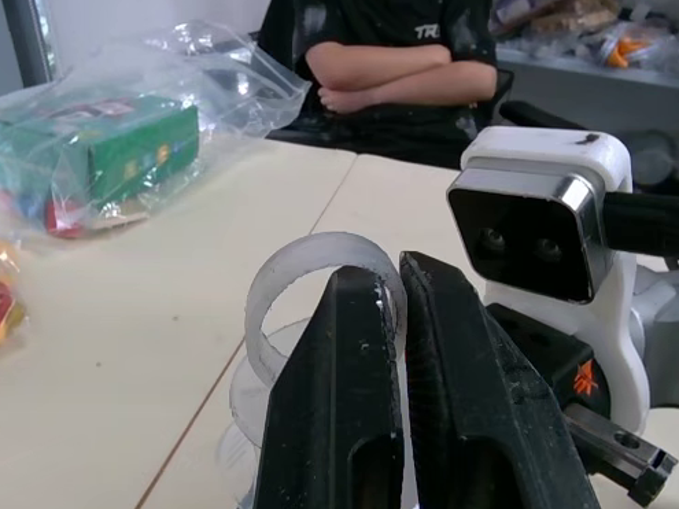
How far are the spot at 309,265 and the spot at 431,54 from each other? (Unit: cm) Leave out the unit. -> 102.5
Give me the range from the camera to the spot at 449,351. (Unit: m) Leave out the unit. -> 0.069
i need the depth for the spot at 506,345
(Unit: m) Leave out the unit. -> 0.074
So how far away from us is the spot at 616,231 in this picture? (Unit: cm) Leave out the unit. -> 14.1
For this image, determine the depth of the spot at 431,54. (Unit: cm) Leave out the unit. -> 102.5
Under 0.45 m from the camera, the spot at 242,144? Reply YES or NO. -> NO
